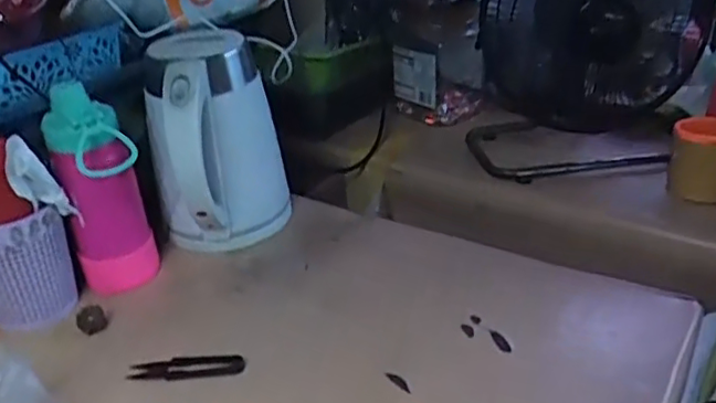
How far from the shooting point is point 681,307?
24.52 inches

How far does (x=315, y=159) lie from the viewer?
1006mm

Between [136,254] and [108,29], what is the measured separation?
0.817 ft

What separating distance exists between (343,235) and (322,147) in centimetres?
27.6

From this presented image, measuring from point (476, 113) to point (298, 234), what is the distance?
0.419 metres

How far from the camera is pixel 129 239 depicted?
0.707 metres

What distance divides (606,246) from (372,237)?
286mm

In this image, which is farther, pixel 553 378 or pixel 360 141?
pixel 360 141

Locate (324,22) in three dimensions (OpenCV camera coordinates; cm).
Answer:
(-5.4, -28.9, 109.5)

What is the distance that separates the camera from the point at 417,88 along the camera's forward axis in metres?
1.051

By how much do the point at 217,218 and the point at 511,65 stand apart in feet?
1.489

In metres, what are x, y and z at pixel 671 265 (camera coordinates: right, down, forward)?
(0.361, 0.074, 0.789)

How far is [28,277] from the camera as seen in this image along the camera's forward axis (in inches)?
24.90

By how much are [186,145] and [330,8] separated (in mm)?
514

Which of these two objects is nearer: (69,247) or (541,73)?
(69,247)

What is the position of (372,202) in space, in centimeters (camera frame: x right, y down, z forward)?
(2.2, 0.2, 98.4)

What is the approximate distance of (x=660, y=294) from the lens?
0.642 m

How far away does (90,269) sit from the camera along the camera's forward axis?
69.7cm

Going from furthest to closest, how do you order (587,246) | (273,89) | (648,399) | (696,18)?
(696,18) > (273,89) > (587,246) > (648,399)

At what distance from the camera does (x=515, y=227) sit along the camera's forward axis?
0.845m

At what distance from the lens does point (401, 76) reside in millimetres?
1062

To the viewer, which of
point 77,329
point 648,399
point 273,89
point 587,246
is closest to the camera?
point 648,399

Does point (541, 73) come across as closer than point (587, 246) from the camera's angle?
No
